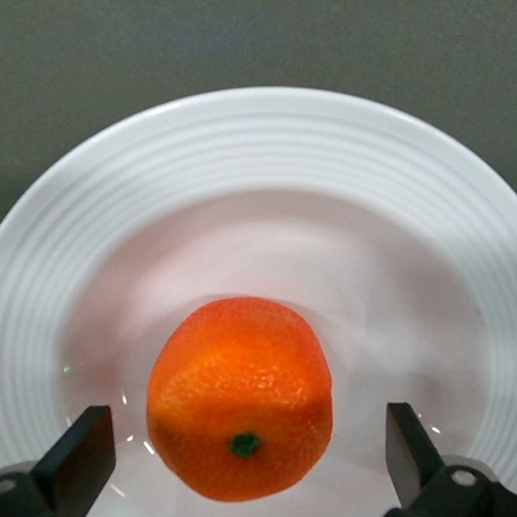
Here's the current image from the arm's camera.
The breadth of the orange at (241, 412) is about 5.8 cm.
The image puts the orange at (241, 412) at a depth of 13.9 cm.
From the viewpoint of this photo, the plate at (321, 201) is 15.8 cm away.
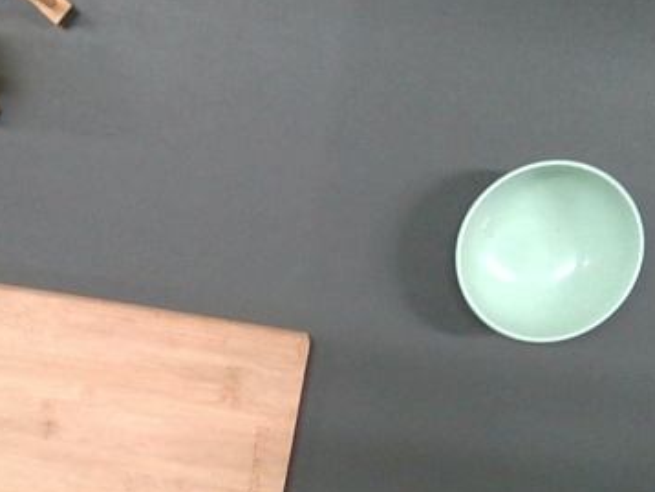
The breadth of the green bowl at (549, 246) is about 13.3 cm.
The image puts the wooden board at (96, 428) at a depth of 61.9 cm.
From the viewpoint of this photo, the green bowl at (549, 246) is 55.5 cm away.
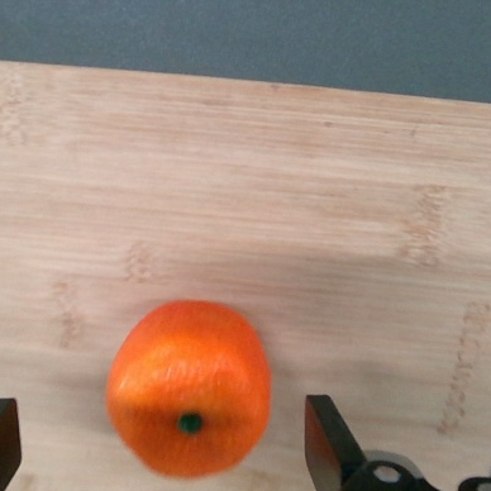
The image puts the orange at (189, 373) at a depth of 18.0 cm.
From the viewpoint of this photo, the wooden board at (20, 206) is 22.1 cm away.
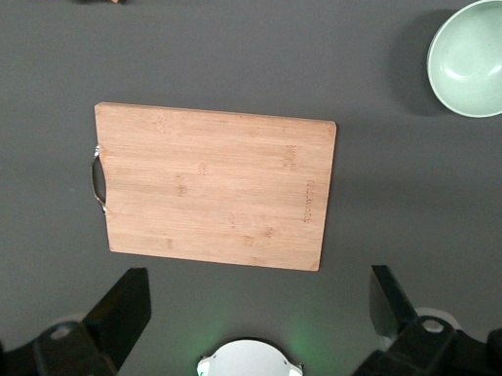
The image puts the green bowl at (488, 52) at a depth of 46.4 cm.
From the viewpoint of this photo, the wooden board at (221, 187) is 54.3 cm away.
